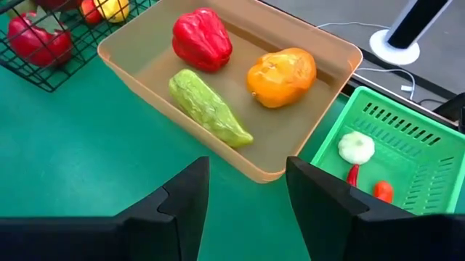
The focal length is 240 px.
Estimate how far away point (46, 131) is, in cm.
29.5
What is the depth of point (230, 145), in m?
0.249
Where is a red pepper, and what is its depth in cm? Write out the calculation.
Pixel: (202, 46)
Edges: (175, 52), (226, 32)
Apparent size = √((226 - 175)² + (52 - 32)²) = 55 px
Physical size ≈ 7.3 cm
Depth = focal length × physical size / apparent size = 240 × 7.3 / 55 = 31.9 cm
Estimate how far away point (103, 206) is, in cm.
25.2
